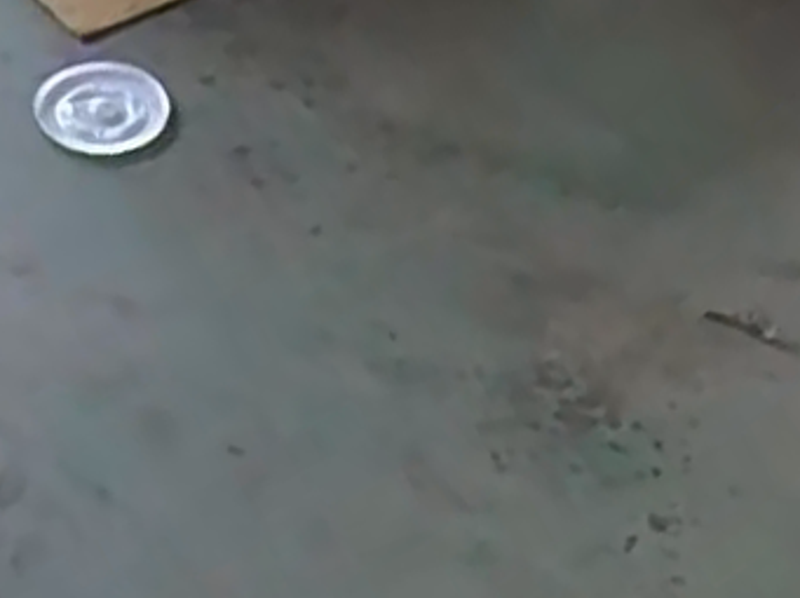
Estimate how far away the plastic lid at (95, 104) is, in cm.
104.3
